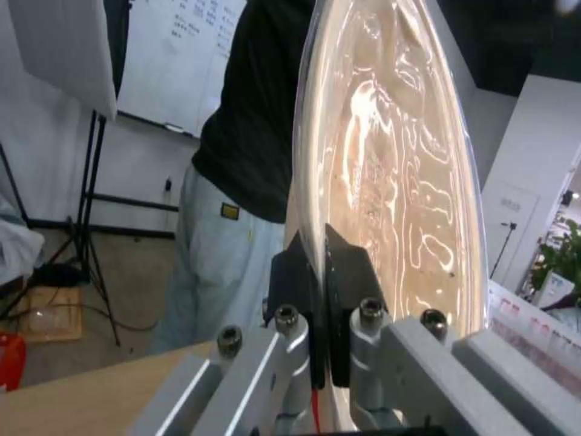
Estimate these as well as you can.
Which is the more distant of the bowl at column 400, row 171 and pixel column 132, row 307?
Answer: Pixel column 132, row 307
